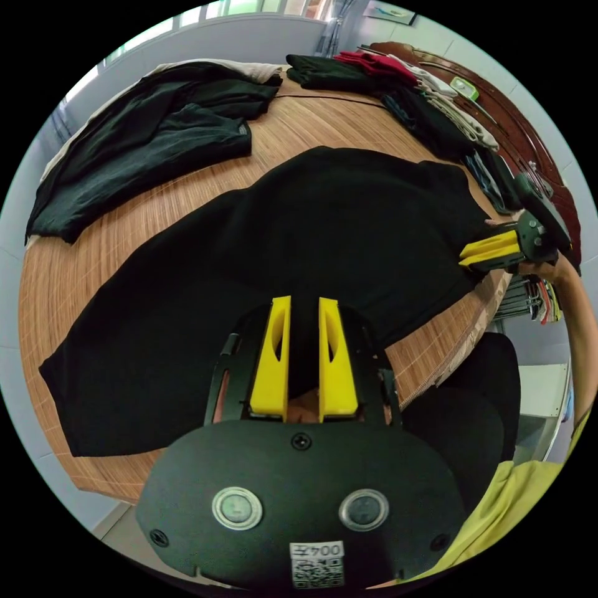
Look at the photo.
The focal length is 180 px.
point 199,205 camera distance: 8.6 inches
direct distance point 318,166–point 199,205: 7.7 inches
distance between point 363,200 and point 263,233: 6.2 inches
point 363,200 depth estimate: 9.0 inches
point 366,273 / point 270,178 distance: 7.3 inches
estimated depth of point 263,233: 8.1 inches
point 347,161 distance from lens: 9.4 inches
point 366,273 depth from viewpoint: 8.4 inches
